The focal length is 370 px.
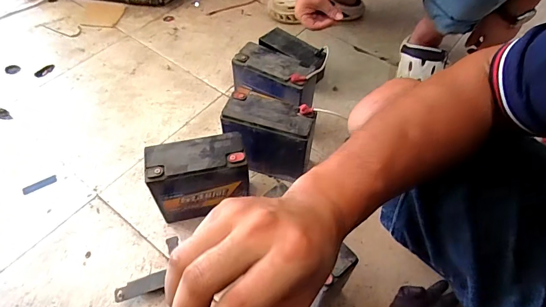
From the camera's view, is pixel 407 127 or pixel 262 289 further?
pixel 407 127

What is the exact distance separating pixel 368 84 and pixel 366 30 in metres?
0.21

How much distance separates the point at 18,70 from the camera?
102.9cm

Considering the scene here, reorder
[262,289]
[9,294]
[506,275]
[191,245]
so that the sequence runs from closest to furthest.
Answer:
[262,289] < [191,245] < [506,275] < [9,294]

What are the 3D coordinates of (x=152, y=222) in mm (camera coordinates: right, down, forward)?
(-250, 143, 761)

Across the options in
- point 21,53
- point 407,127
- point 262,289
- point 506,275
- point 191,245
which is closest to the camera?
point 262,289

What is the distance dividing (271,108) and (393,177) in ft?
1.45

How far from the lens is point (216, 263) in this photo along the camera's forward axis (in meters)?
0.21

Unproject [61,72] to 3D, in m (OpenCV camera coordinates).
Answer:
(-0.597, -0.230, 1.034)

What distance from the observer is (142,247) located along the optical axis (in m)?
0.73

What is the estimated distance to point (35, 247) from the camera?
72.8cm

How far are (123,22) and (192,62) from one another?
12.46 inches

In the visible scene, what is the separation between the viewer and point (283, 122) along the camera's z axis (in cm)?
71.0

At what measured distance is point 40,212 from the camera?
30.39 inches

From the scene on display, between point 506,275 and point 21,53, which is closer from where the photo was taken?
point 506,275

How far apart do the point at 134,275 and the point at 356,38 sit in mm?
887

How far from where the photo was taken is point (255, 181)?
82.3 cm

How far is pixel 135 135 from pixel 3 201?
1.003 ft

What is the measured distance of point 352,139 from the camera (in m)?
0.33

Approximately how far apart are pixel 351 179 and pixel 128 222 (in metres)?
0.60

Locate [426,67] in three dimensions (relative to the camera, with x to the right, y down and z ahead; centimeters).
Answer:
(40.0, -22.3, 95.1)

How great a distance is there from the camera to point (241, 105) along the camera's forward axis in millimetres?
728
